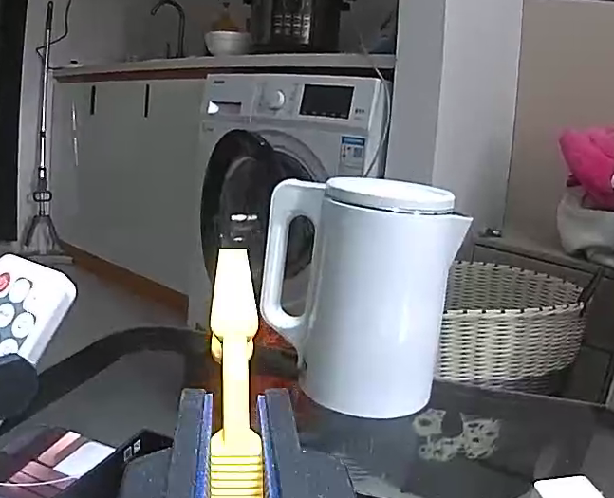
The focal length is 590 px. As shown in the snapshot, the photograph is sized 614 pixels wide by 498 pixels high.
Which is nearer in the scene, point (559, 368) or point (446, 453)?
point (446, 453)

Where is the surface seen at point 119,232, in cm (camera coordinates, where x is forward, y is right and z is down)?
(227.1, -75.6, -6.7)

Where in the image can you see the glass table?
[566,451]

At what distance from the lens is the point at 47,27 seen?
2.40m

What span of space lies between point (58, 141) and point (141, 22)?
0.79 m

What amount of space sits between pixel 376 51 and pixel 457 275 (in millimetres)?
585

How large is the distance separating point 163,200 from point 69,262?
775 mm

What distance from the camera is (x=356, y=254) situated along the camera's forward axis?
552 millimetres

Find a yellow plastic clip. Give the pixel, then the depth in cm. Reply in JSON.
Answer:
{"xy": [235, 461], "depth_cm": 10.7}

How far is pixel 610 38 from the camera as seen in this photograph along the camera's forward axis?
4.808 feet

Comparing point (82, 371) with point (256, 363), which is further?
point (256, 363)

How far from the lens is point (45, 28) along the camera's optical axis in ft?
7.84

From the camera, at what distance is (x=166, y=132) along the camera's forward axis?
1988 mm

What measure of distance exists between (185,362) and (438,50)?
944 mm

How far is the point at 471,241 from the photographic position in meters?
1.43

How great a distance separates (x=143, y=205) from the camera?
2137 mm

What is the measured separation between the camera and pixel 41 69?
95.38 inches

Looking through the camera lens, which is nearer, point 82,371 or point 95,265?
point 82,371

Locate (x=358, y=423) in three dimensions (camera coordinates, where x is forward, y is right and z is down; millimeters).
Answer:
(555, 53, 171)

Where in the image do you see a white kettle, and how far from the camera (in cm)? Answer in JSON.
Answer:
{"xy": [371, 304], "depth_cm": 55.6}
